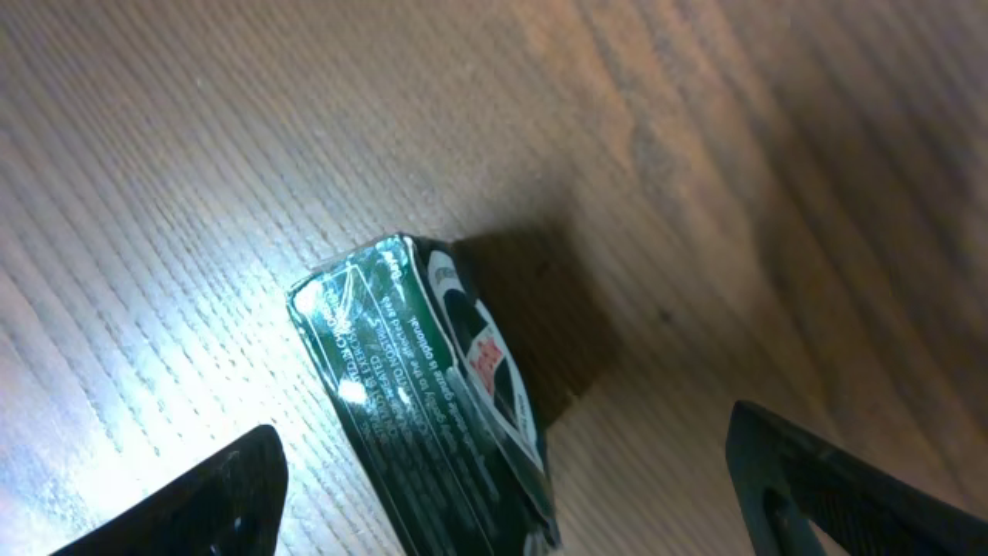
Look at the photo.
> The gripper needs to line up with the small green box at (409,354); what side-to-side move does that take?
left 1.3 cm
